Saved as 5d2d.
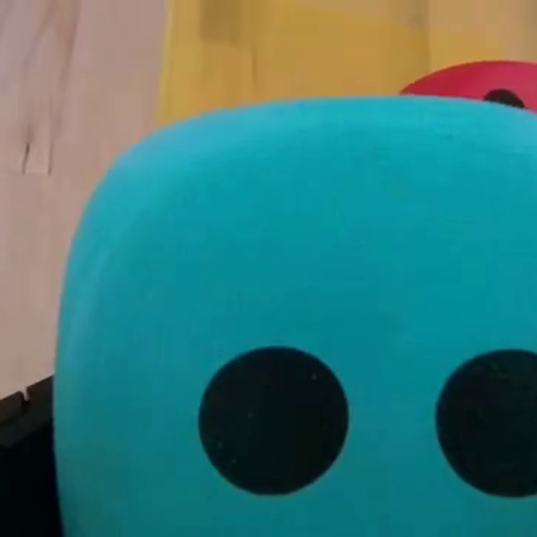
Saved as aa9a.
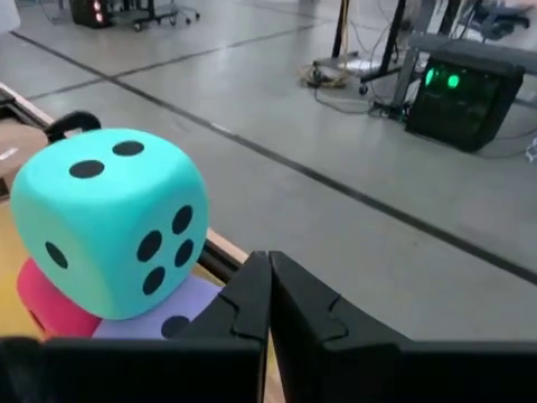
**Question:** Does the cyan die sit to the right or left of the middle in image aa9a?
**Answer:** left

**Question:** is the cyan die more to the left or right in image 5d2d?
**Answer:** right

